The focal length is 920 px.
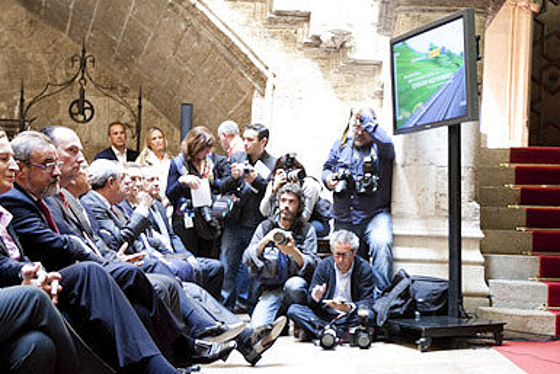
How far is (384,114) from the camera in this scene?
7.23m

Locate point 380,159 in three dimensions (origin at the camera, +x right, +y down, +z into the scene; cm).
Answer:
(75, -20, 684)

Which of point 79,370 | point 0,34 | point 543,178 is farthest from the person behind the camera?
point 0,34

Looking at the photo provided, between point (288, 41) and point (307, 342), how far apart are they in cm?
350

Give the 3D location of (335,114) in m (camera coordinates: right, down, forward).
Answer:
(0.52, -0.68, 8.72)

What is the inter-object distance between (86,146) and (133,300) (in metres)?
7.91

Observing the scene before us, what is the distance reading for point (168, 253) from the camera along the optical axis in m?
5.67

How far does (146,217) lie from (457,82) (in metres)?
2.18

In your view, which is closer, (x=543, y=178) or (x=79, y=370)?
(x=79, y=370)

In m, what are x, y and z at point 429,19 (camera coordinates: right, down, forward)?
(1.15, -1.28, 7.07)

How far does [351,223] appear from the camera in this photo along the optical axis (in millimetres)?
6873

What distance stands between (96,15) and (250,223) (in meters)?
4.16

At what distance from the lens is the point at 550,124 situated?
38.1 ft

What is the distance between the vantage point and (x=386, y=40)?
8.35 meters

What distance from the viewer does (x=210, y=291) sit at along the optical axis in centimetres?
686

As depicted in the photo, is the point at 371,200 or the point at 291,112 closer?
the point at 371,200

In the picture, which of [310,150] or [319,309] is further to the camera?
[310,150]

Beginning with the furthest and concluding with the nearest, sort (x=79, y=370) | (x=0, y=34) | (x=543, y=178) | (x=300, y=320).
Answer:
(x=0, y=34), (x=543, y=178), (x=300, y=320), (x=79, y=370)

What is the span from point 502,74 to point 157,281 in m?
7.83

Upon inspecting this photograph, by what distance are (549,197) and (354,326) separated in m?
2.60

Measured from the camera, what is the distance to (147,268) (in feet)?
16.7

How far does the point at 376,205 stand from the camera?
683 cm

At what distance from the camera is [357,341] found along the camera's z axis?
5.88m
